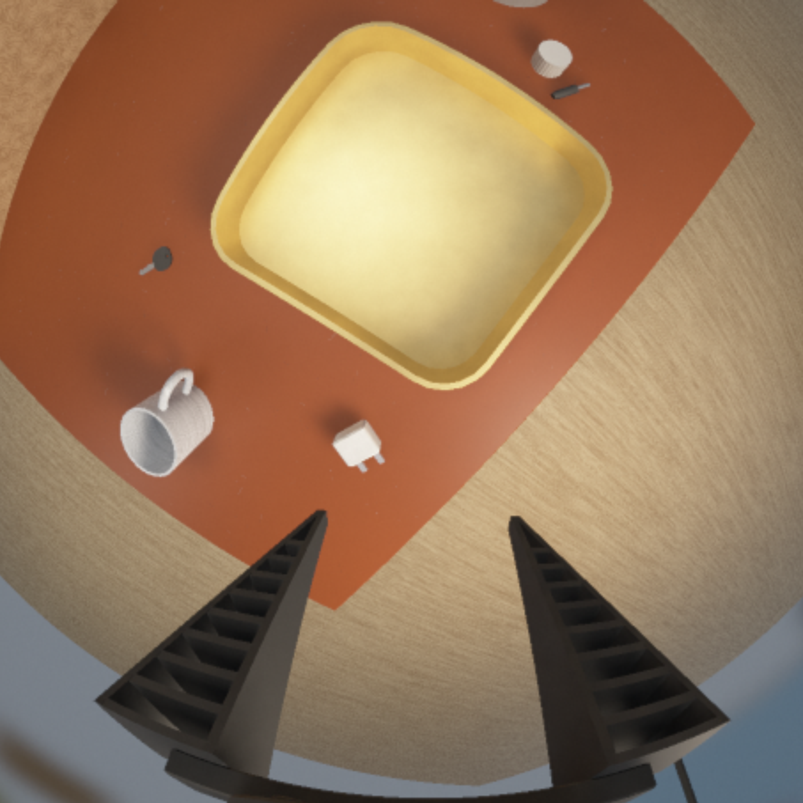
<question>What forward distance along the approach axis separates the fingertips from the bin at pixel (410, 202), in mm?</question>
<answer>about 248 millimeters</answer>
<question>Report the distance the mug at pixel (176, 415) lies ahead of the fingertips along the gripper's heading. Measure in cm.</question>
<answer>about 19.1 centimeters</answer>
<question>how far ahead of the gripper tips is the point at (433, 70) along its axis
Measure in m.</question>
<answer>about 0.245 meters</answer>
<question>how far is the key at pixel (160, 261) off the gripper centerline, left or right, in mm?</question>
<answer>left 280 millimeters</answer>
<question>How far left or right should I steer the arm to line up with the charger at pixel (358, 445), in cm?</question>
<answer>left 6.4 centimeters</answer>
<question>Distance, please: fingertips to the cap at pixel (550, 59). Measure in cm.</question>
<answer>about 39.5 centimeters</answer>
